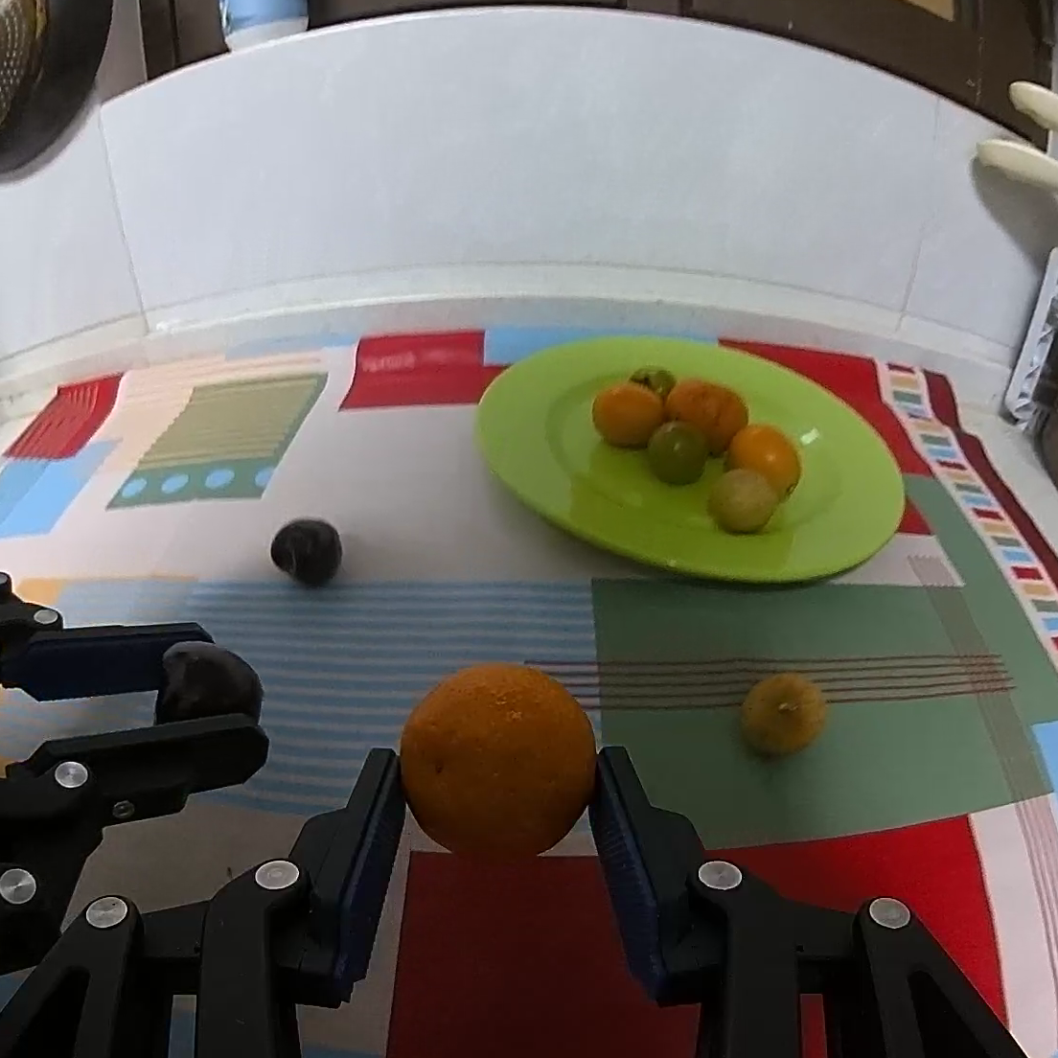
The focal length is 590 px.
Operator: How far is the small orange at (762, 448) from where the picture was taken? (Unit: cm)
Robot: 23.9
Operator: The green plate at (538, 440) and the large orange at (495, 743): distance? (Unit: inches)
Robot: 8.1
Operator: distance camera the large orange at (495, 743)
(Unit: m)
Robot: 0.099
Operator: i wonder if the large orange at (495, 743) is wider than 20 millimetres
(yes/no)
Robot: Yes.
